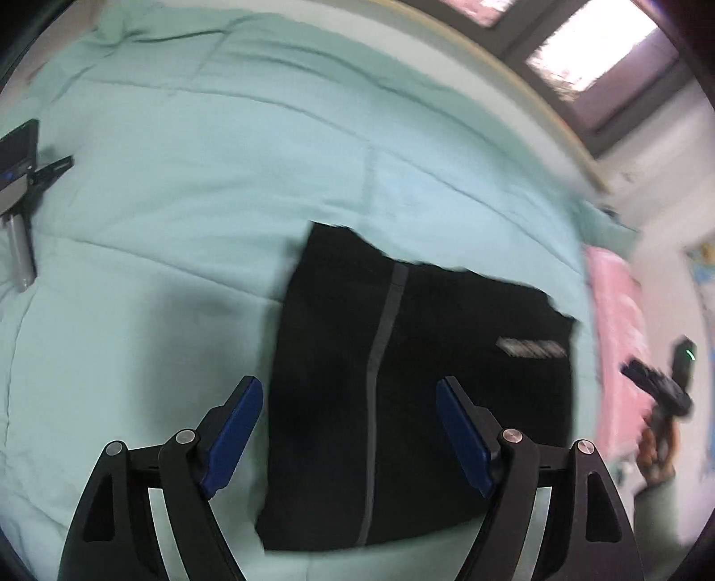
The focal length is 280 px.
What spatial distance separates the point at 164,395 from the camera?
7.96 inches

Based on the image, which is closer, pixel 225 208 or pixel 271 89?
pixel 225 208

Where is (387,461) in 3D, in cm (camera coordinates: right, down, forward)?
(3.5, 15.7, 24.5)

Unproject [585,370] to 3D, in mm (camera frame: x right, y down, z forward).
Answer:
(642, 177, 539)

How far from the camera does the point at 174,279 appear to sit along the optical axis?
0.785ft

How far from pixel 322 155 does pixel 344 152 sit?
43mm

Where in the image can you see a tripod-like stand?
(20, 201)

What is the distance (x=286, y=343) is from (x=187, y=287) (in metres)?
0.12

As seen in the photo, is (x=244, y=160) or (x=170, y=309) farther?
(x=244, y=160)

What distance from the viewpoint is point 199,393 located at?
0.700 ft

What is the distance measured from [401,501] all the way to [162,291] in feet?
1.07

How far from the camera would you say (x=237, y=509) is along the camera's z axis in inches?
7.62

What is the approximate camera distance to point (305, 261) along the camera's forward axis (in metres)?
0.29

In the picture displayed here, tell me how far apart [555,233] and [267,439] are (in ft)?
3.02

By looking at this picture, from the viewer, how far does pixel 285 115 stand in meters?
0.38

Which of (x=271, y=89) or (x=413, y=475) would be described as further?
(x=271, y=89)

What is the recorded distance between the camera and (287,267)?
0.967 ft

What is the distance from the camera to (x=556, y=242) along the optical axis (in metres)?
0.66
